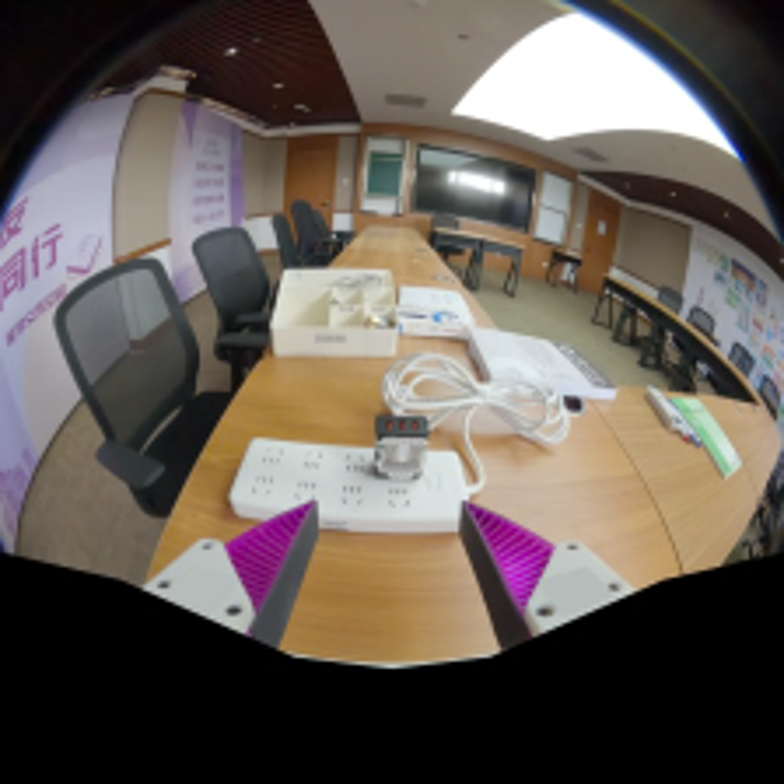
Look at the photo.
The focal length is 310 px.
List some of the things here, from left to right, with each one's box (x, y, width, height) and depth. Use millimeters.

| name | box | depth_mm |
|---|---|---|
| black office chair | [192, 228, 78, 164] | 1095 |
| white power strip | [228, 438, 241, 94] | 261 |
| white storage box | [273, 270, 126, 87] | 562 |
| black office chair | [273, 214, 31, 56] | 1598 |
| wooden door | [284, 136, 52, 92] | 4284 |
| black office chair | [290, 200, 46, 66] | 2198 |
| black office chair | [312, 206, 42, 50] | 2140 |
| coiled white cable | [382, 354, 188, 140] | 422 |
| white book | [396, 287, 80, 53] | 648 |
| black television screen | [413, 147, 123, 84] | 4400 |
| black office chair | [430, 214, 36, 62] | 3997 |
| white book | [469, 329, 147, 70] | 522 |
| wooden door | [578, 189, 42, 105] | 4589 |

